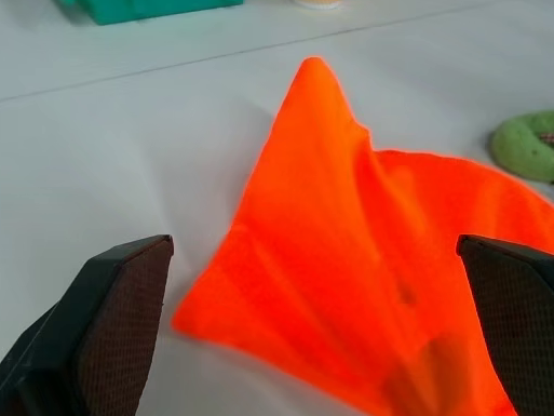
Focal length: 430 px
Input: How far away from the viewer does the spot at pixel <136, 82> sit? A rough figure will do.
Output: Approximately 12in.
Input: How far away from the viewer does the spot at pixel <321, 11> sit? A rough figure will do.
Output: Approximately 16in.
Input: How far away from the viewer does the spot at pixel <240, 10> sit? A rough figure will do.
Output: Approximately 16in.
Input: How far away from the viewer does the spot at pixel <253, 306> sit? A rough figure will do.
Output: Approximately 6in.
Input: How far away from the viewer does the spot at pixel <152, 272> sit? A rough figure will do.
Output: Approximately 3in.
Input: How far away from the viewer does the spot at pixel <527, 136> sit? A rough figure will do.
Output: Approximately 10in.
